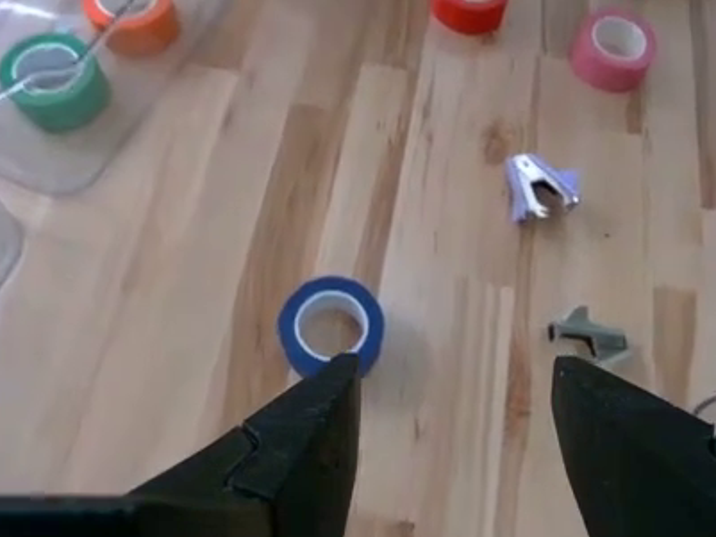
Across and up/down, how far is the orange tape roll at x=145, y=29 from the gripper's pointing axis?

7.8in to the left / 3.6in up

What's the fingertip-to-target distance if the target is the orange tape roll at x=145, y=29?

16.4in

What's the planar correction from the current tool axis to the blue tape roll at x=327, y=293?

2.2in to the left / 2.5in down

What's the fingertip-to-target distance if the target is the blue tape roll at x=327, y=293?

9.4in

